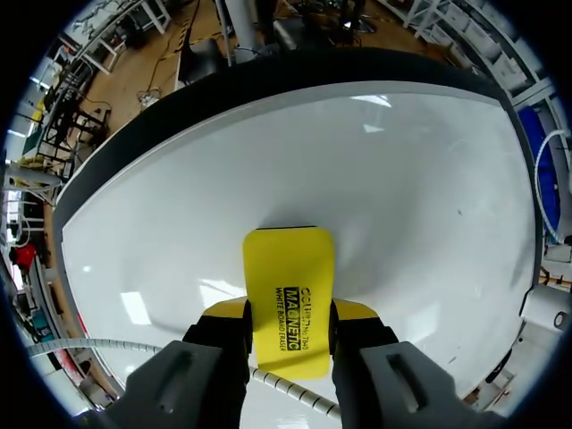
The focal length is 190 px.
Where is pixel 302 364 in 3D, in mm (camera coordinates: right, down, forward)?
(7, 87, 88)

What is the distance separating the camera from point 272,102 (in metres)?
0.13

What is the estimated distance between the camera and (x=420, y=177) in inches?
4.96

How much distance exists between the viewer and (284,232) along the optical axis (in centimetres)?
9.5

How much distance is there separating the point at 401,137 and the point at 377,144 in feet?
0.09

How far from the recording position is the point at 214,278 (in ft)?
0.42

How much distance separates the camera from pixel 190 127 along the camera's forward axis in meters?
0.13

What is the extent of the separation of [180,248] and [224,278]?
4.4 centimetres

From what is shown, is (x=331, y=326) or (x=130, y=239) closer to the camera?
(x=331, y=326)

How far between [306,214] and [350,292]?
0.216ft

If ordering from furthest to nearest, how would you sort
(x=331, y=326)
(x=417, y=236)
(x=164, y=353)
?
(x=417, y=236) > (x=331, y=326) > (x=164, y=353)

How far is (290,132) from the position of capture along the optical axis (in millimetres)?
130

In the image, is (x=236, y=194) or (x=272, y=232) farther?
(x=236, y=194)

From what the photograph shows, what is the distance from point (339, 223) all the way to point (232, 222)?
75 mm

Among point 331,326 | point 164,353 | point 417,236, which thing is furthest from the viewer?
point 417,236

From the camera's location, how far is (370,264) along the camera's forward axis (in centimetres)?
12.6

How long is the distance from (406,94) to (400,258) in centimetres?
15.4

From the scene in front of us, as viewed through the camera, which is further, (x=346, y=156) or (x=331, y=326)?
(x=346, y=156)

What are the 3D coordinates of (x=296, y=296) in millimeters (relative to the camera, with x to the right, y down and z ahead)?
(3, 40, 91)

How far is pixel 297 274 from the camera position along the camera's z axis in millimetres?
93

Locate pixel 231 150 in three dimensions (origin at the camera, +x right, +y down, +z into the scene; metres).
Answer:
(-0.044, -0.052, 0.131)

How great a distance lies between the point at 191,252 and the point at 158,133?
0.392 ft

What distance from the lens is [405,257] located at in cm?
12.5
